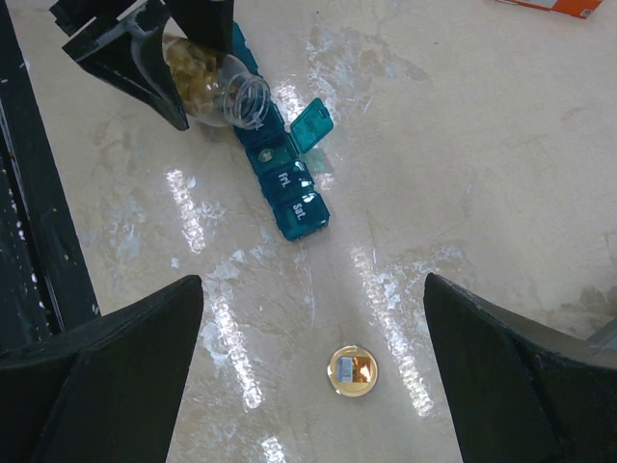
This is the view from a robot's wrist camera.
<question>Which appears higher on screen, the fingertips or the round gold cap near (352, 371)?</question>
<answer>the fingertips</answer>
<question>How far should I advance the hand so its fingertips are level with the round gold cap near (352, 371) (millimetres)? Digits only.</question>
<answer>22</answer>
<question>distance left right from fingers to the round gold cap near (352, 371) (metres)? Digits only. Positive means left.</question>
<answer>-0.028</answer>
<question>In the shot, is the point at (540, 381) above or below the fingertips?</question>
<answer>below</answer>
